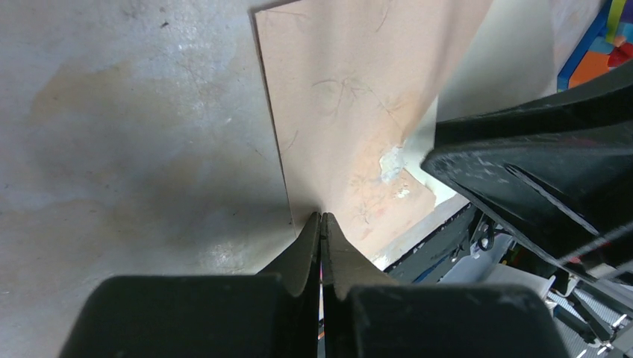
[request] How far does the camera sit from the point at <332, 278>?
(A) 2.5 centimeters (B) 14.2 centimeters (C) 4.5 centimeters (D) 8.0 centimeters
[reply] D
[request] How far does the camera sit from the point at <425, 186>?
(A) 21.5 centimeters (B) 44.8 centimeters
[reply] A
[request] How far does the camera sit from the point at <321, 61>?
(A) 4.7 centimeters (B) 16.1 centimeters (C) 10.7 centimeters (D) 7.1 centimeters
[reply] C
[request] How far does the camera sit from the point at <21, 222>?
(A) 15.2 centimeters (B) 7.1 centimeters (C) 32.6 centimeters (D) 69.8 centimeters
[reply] B
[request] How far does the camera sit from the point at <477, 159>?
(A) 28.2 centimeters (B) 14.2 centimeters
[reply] B
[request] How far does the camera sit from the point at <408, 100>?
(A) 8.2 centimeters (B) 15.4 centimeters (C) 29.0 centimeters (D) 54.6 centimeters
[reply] B
